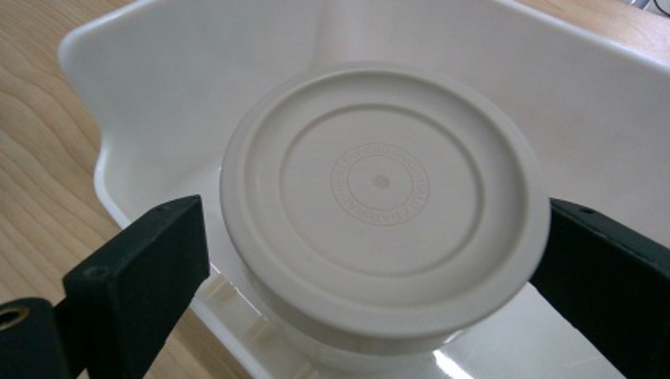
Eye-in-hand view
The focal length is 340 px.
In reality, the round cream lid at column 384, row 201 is 2.8 inches wide.
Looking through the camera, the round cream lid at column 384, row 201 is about 3.4 inches away.
